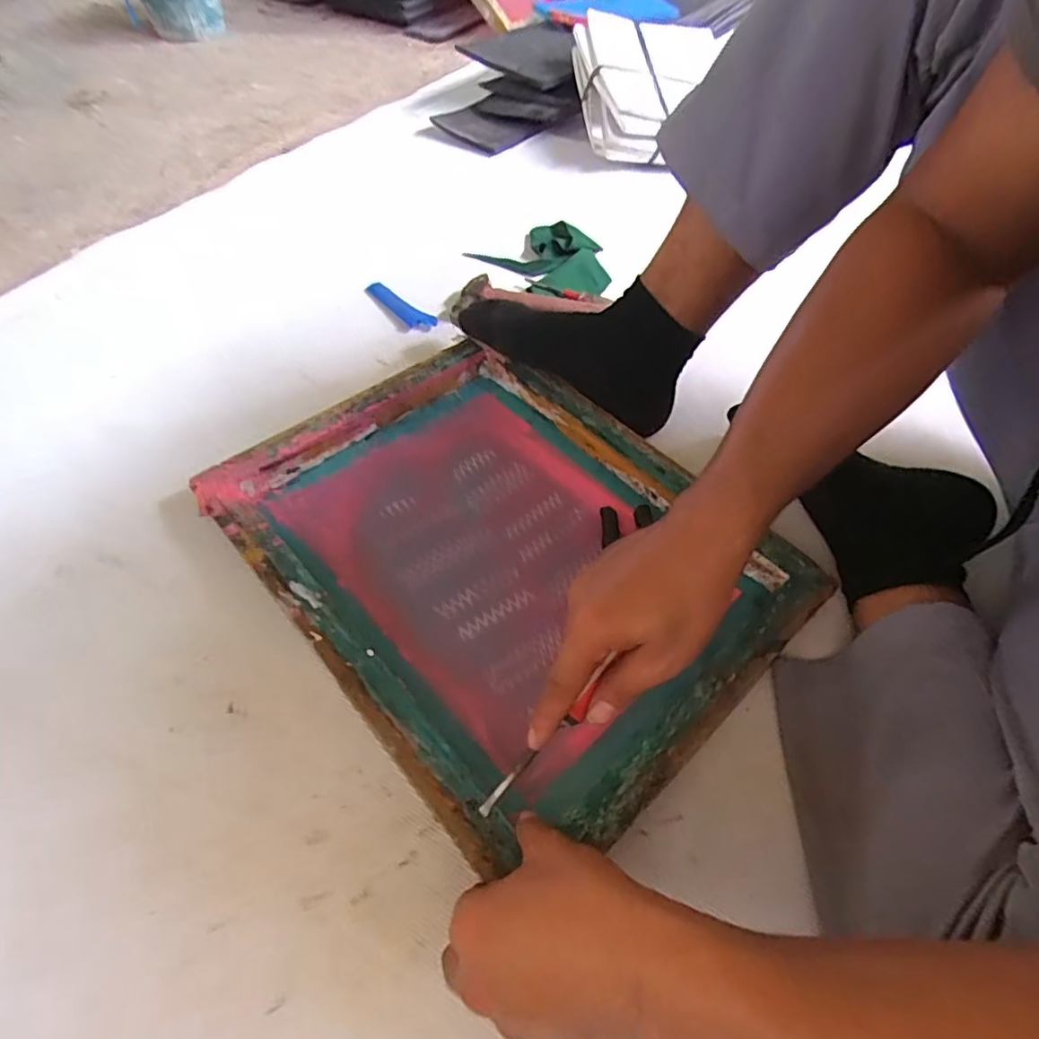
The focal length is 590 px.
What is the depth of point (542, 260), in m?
0.820
